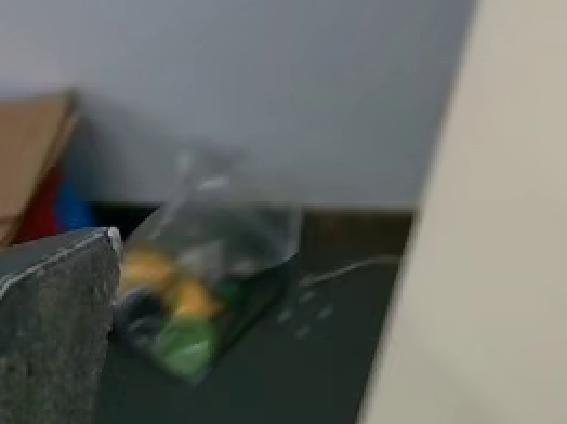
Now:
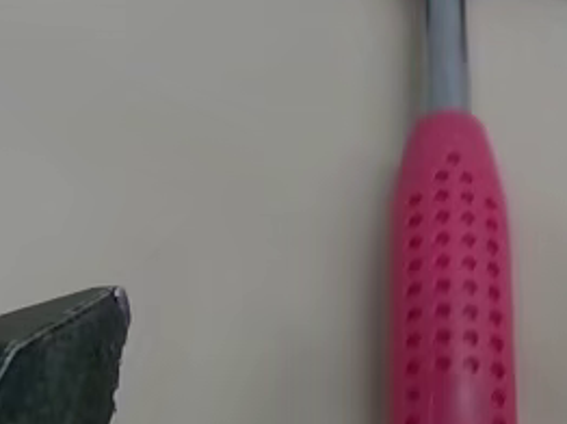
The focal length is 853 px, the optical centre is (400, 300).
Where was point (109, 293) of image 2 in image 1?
on the gripper
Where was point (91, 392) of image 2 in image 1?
on the gripper
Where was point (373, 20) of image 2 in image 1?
out of view
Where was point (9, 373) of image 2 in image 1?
on the gripper
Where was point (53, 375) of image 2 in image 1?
on the gripper
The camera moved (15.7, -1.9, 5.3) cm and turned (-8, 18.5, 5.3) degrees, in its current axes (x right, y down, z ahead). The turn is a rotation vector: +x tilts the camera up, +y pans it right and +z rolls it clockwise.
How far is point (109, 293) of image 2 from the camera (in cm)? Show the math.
Same point in image 1: it moves with the camera, so can't triangulate
Depth by eye ≈ 9.6 cm
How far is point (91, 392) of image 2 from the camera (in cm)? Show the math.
Same point in image 1: it moves with the camera, so can't triangulate
Depth by eye ≈ 8.7 cm
